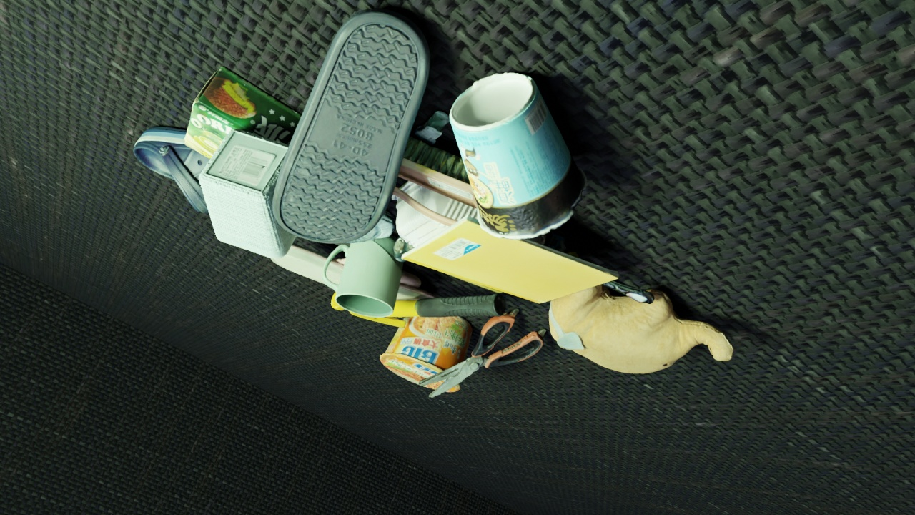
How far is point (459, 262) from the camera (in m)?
0.862
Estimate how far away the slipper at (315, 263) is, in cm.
104.8
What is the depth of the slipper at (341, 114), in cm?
64.5
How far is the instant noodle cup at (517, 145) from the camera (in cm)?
59.3
